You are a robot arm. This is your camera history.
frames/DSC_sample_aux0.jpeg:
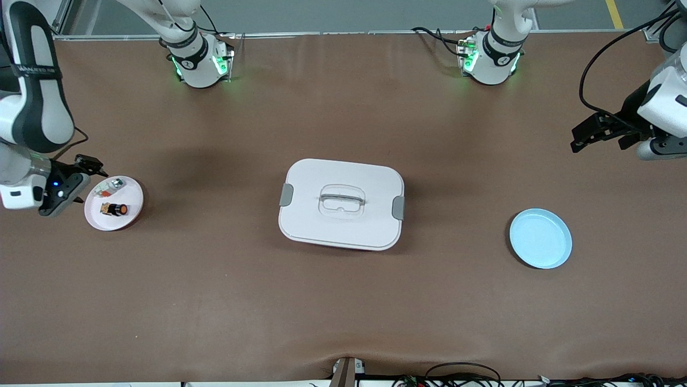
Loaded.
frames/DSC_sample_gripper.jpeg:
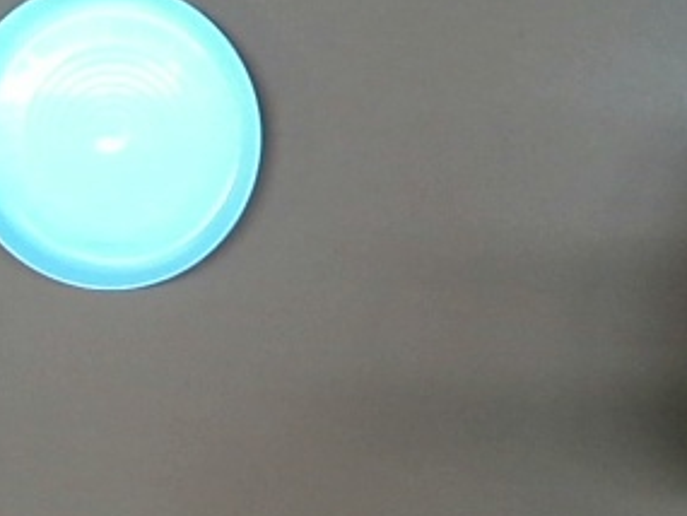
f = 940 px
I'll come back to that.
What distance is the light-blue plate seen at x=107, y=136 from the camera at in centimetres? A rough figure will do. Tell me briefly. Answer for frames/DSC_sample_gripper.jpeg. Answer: 56 centimetres.
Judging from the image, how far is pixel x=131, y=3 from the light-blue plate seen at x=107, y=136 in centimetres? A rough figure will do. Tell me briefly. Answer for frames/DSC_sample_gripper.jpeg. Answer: Roughly 8 centimetres.
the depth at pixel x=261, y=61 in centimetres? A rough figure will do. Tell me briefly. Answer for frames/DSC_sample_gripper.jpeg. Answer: 57 centimetres.
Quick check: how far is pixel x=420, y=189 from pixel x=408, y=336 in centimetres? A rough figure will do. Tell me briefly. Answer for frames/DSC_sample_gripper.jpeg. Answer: approx 9 centimetres
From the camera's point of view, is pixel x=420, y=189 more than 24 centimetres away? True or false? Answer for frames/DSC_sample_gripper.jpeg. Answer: True
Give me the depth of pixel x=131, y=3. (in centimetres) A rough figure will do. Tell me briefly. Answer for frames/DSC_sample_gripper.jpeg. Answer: Somewhere near 55 centimetres.
